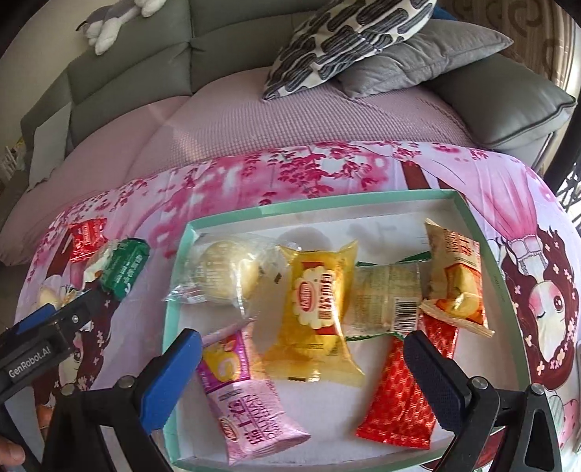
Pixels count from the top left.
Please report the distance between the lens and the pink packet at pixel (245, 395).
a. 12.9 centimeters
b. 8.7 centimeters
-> a. 12.9 centimeters
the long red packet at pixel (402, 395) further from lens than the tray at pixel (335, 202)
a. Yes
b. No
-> b. No
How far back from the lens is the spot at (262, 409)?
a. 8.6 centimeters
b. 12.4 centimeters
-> b. 12.4 centimeters
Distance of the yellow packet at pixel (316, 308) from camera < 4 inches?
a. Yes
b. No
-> b. No
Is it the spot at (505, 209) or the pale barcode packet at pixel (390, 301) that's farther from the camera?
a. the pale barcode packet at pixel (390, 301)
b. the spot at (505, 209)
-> b. the spot at (505, 209)
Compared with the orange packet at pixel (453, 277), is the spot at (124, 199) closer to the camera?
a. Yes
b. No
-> b. No
